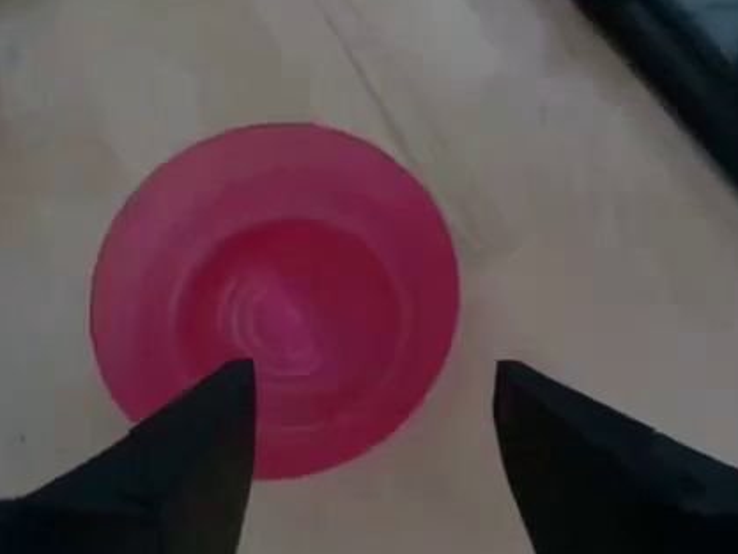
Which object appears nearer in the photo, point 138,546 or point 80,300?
point 138,546

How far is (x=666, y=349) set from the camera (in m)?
0.220

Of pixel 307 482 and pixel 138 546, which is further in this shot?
pixel 307 482

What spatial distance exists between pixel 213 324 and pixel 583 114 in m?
0.176

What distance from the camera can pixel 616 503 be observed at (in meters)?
0.069

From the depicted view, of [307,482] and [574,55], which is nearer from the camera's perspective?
[307,482]

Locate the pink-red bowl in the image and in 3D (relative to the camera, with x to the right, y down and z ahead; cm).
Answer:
(273,298), at (-3.7, 0.8, 21.7)

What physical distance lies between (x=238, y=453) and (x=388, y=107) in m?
0.199

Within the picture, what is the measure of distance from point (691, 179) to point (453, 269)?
0.116 metres

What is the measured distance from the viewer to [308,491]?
20.4 centimetres

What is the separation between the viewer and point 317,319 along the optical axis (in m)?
0.216

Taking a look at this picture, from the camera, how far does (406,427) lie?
211mm

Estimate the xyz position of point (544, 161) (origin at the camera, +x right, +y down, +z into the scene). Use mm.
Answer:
(71, -47, 245)

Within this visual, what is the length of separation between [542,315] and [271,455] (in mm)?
113

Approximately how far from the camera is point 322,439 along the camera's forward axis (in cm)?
19.4

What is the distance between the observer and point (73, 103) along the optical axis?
25.8 cm

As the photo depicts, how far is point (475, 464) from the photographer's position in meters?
0.207

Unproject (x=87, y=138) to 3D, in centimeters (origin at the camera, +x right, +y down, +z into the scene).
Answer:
(-12.8, -6.3, 25.2)
